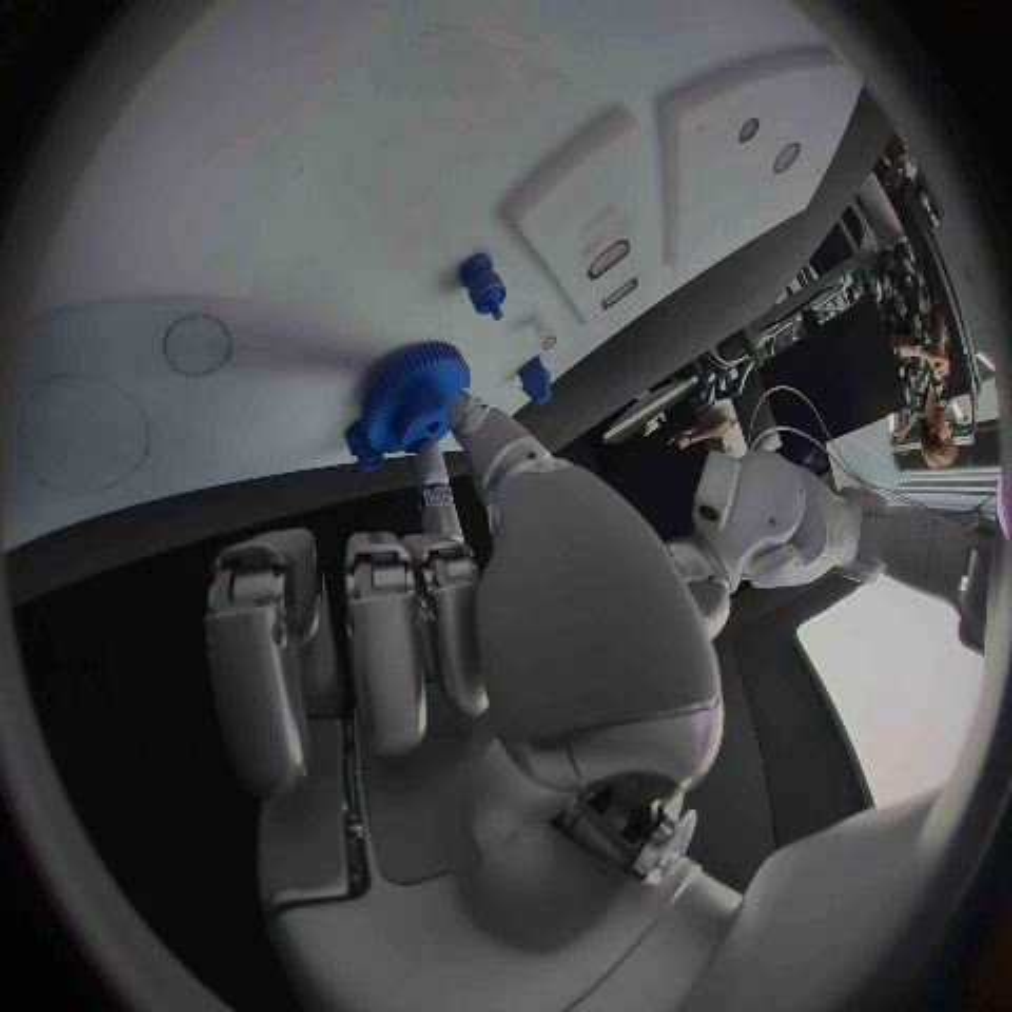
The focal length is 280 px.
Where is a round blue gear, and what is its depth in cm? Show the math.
Pixel: (410, 401)
Opposite edges: (389, 452), (438, 343)
Span in the image = sqrt((438 - 389)^2 + (452 - 343)^2) = 120 px
Actual span ≈ 5.9 cm
Depth = focal length * actual span / span in the image = 280 * 5.9 / 120 = 13.8 cm
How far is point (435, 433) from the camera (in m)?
0.150
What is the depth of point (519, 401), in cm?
25.7
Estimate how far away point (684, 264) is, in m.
0.141
